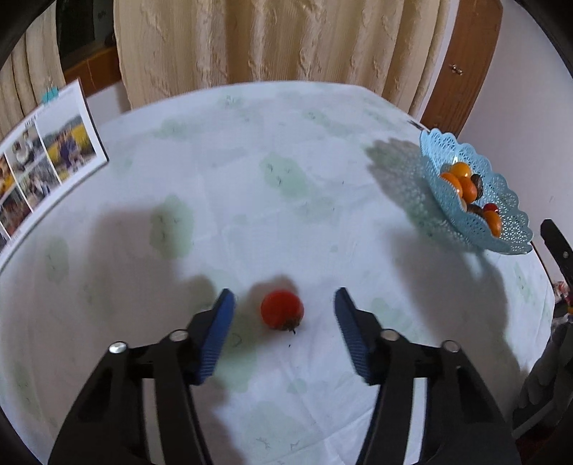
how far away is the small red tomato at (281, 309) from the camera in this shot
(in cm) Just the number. 12.8
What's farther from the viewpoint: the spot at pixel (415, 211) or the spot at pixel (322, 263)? spot at pixel (415, 211)
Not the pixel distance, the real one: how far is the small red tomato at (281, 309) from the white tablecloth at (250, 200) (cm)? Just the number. 10.9
